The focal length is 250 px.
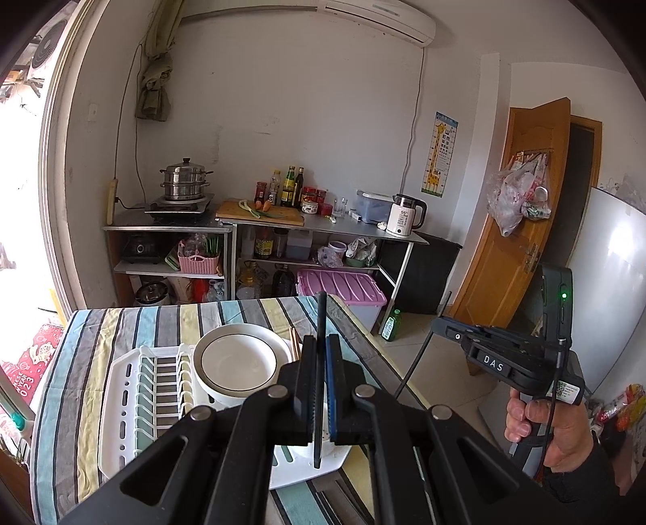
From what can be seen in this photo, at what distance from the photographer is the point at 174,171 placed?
1.034 m

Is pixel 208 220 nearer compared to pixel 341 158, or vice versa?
pixel 208 220

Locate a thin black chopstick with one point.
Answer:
[320,319]

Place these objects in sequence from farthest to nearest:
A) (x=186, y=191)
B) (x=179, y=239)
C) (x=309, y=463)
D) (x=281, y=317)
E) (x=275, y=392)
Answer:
1. (x=179, y=239)
2. (x=186, y=191)
3. (x=281, y=317)
4. (x=309, y=463)
5. (x=275, y=392)

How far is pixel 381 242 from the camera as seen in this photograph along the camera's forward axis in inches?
69.48

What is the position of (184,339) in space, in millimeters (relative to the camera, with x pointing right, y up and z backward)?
(-277, -127, -447)

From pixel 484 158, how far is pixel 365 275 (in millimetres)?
1389

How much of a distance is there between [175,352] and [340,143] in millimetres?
1527

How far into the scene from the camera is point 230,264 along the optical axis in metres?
1.233

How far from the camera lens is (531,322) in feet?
6.551

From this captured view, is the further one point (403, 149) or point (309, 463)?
point (403, 149)

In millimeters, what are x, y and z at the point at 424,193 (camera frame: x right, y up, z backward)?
(828, 663, -1758)

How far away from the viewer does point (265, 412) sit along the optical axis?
0.225ft

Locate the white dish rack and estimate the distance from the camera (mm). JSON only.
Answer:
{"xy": [141, 388], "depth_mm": 310}

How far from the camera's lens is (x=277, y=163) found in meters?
1.444

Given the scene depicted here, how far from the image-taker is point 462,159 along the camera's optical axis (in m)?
1.667

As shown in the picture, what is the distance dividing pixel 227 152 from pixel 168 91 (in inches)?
24.90

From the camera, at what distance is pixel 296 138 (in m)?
1.393

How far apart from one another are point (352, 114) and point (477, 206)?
1.199 meters
